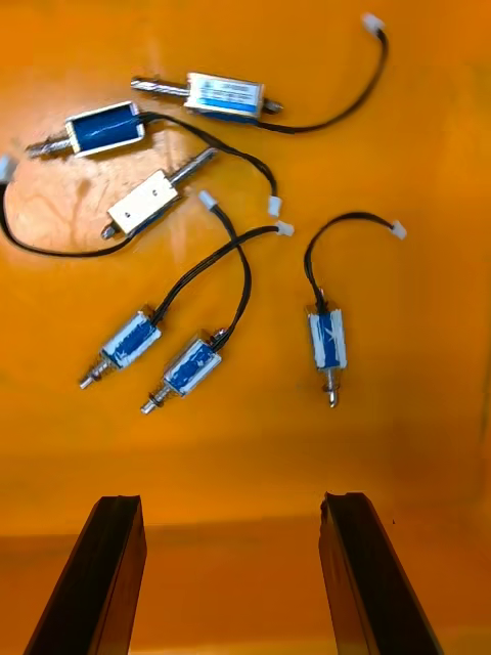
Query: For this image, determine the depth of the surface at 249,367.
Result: around 0.206 meters
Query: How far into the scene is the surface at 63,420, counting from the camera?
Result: around 0.213 meters
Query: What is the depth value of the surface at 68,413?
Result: around 0.212 meters
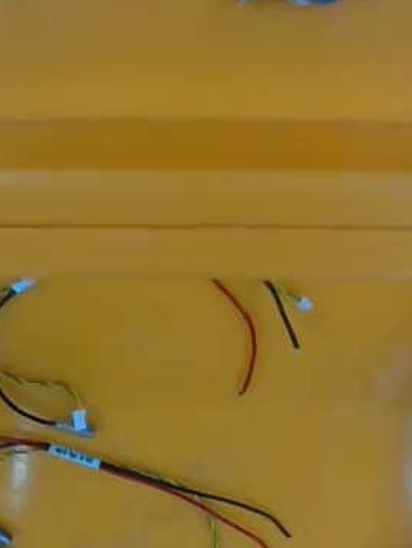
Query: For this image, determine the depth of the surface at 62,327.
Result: around 0.243 meters
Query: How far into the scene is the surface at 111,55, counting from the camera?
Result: around 0.207 meters
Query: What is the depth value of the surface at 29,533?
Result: around 0.281 meters
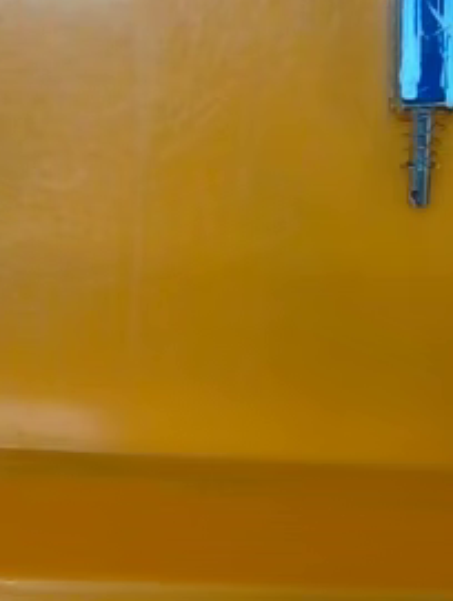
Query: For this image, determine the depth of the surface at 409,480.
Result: around 0.238 meters
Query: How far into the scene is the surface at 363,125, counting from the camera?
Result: around 0.226 meters
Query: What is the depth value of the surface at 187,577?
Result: around 0.179 meters
